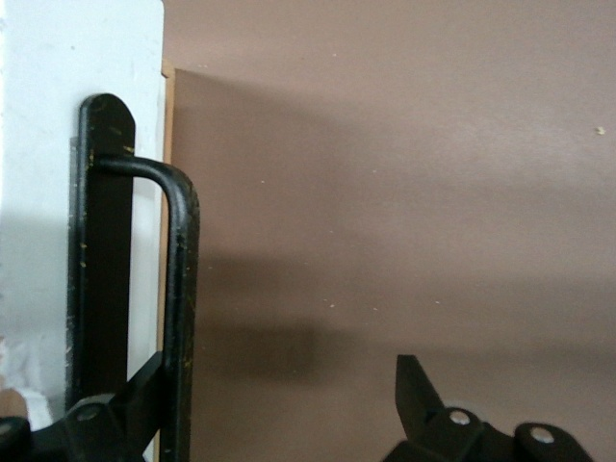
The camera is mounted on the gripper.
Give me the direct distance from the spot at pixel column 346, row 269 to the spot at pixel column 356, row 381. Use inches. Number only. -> 3
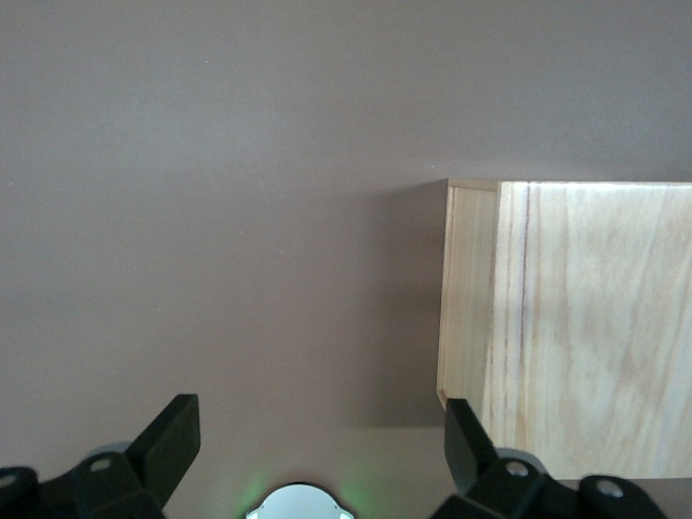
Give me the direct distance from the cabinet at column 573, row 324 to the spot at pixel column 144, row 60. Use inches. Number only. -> 25
